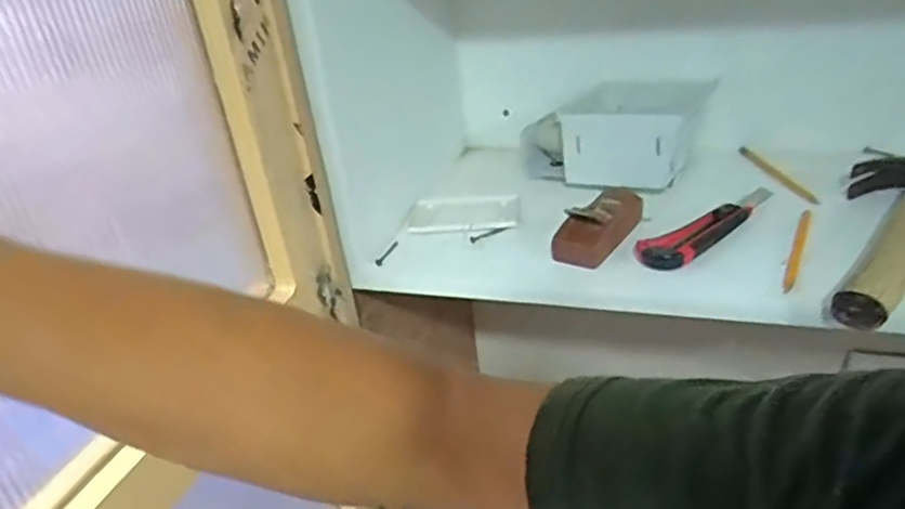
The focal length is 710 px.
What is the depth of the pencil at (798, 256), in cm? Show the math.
Edge pixels: (807, 209), (786, 293)
True size parallel to the image plane ~ 7.5 cm
Size in pixels = sqrt((807 - 786)**2 + (293 - 209)**2) = 87 px
Depth = focal length * true size / size in pixels = 710 * 7.5 / 87 = 61.2 cm
